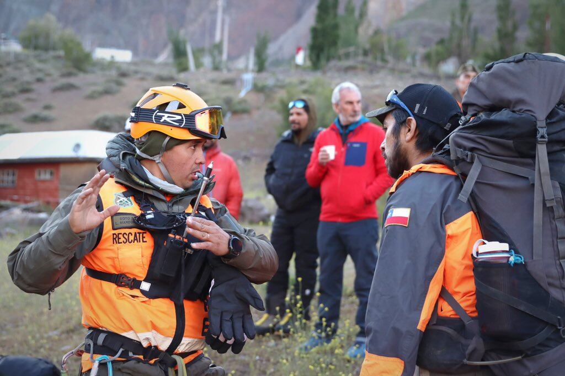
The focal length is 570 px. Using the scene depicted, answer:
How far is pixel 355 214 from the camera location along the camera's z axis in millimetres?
5930

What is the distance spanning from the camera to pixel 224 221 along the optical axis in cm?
312

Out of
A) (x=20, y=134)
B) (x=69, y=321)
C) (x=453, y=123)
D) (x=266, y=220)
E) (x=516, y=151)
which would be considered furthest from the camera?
(x=266, y=220)

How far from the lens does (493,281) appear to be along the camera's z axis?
91.7 inches

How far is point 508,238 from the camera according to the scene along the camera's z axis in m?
2.38

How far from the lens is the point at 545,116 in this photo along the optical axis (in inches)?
94.6

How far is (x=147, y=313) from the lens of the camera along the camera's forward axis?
2736 mm

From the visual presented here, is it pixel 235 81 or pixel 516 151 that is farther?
pixel 235 81

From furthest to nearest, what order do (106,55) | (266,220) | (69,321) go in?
(106,55), (266,220), (69,321)

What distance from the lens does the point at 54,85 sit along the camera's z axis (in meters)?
39.6

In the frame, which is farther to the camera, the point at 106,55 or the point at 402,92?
the point at 106,55

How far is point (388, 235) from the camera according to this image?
2.57 m

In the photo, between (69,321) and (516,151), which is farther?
(69,321)

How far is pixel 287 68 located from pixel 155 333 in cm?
5681

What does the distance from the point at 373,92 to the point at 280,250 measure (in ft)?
111

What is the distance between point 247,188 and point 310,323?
59.9 ft

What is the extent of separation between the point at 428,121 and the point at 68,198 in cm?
186

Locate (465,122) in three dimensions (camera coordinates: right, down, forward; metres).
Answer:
(0.88, -0.31, 2.72)

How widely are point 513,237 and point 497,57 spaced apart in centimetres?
4029

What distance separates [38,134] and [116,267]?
74.8 inches

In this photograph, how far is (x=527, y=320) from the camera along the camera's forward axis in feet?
7.54

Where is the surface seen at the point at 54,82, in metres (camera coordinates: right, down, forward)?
(-16.20, -7.48, 40.62)

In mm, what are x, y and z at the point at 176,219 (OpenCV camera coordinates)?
(-530, 158, 2850)
